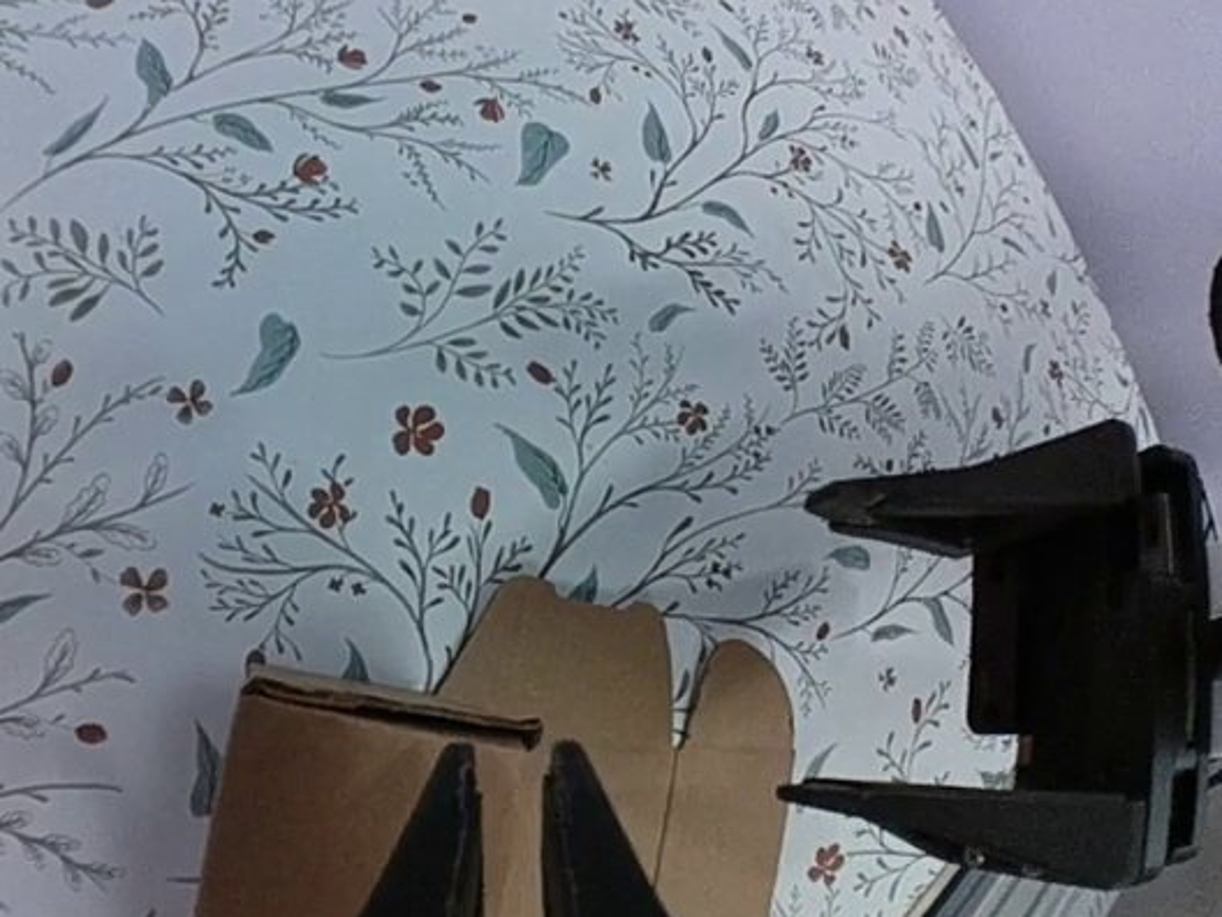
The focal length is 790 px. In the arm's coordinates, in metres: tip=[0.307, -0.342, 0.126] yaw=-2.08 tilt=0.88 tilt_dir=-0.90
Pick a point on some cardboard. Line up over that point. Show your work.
Cardboard: at (329, 758)
Spot straight below the gripper: (320, 707)
Error right in the image ≈ -0.018 m
Error up in the image ≈ -0.001 m
Image right, in the arm's axes = (cos(yaw), sin(yaw)) = (cos(-2.08), sin(-2.08)) = (-0.487, -0.873)
Image up, in the arm's axes = (-sin(yaw), cos(yaw)) = (0.873, -0.487)
Move = error right × image right + error up × image up = -0.018 × (-0.487, -0.873) + (-0.001) × (0.873, -0.487) = (0.008, 0.016) m
New position = tip + move = (0.307, -0.342) + (0.008, 0.016) = (0.315, -0.326) m
Distance to move = √(0.008² + 0.016²) = 0.018 m
Lined up already (within 0.02 m)? 0.018 < 0.02, so yes
